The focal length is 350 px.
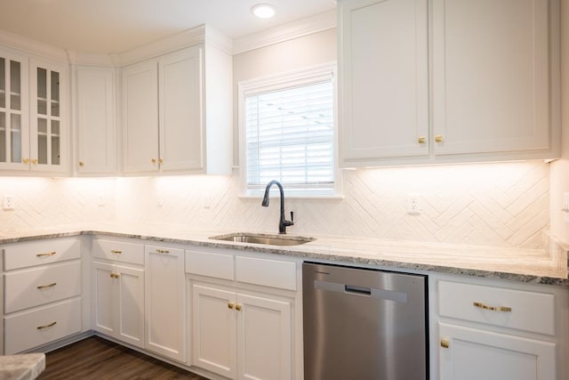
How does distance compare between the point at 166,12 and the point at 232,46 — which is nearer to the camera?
the point at 166,12

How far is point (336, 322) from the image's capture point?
1.80 metres

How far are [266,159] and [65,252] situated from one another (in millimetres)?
1784

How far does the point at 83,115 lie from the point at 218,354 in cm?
246

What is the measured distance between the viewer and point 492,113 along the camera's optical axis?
1731 millimetres

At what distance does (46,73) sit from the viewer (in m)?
3.09

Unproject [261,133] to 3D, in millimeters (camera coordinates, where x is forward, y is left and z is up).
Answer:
(2879, 184, 456)

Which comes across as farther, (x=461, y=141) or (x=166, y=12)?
(x=166, y=12)

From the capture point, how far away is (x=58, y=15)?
8.27 ft

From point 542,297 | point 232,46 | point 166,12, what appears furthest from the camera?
point 232,46

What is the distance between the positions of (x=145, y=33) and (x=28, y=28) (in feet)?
2.81

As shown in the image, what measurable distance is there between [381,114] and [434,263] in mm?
882

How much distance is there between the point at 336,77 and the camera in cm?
252

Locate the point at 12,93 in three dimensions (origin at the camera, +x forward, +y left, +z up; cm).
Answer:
(289, 222, 78)

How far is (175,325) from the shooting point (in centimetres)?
245

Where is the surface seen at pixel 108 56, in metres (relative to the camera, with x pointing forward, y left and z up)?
(3.28, 1.63, 1.24)

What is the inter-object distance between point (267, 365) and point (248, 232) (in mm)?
1019

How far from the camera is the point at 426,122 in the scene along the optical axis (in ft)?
6.21

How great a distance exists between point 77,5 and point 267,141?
159 cm

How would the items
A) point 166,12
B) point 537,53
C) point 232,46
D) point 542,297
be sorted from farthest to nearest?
point 232,46 > point 166,12 > point 537,53 > point 542,297

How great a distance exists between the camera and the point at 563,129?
157 centimetres

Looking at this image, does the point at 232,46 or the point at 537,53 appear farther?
the point at 232,46

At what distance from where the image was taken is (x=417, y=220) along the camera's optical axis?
222cm
